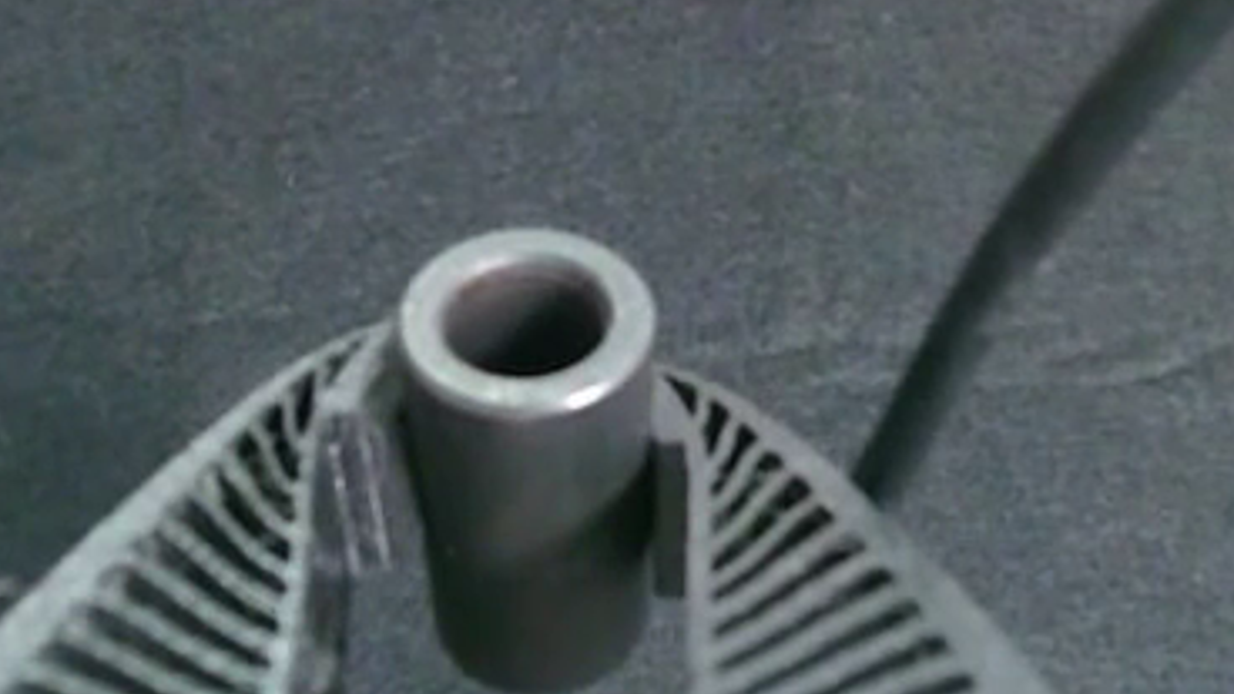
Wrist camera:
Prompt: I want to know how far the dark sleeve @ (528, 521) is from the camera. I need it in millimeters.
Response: 118 mm

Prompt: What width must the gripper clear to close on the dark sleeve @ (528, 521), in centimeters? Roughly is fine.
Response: 2 cm

